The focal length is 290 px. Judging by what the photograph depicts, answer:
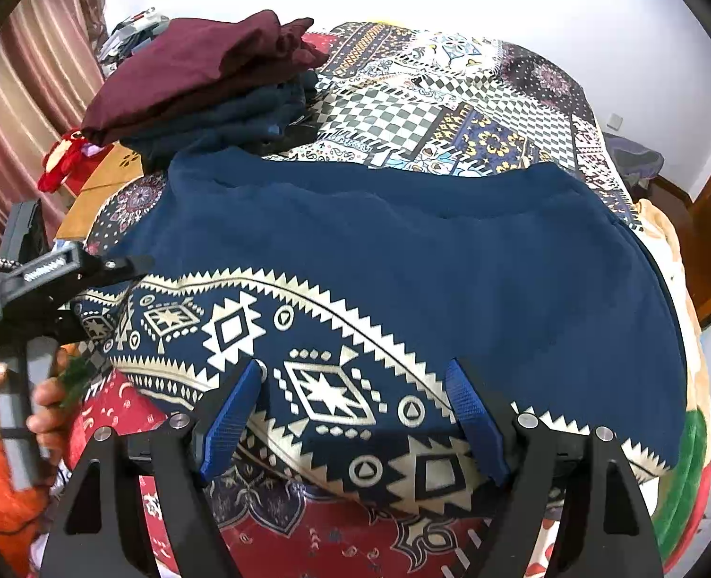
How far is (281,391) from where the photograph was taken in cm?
11.2

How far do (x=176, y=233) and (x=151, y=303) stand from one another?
0.054 meters

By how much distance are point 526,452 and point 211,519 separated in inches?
2.99

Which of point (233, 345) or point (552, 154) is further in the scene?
point (552, 154)

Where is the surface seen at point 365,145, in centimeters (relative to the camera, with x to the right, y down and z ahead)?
(1.2, -15.9, 29.6)

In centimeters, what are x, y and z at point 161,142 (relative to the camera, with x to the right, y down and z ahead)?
(-24.4, -18.5, 27.5)

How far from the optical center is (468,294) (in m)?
0.134

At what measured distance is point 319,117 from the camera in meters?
0.334

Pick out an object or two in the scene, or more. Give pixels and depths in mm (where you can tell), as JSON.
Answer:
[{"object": "red toy", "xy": [62, 159]}, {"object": "large navy garment", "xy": [407, 268]}, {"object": "patchwork bedspread", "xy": [454, 117], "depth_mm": 305}]

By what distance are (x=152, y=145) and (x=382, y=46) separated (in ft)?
1.614

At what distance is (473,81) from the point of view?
1.257 ft

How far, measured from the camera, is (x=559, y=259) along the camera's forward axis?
13.5 centimetres

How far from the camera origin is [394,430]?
10.0 centimetres

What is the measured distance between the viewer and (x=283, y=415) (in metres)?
0.107

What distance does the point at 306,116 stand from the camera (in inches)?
12.36

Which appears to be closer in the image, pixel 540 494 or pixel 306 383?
pixel 540 494

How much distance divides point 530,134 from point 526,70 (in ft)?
0.801

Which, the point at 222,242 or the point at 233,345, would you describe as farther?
the point at 222,242
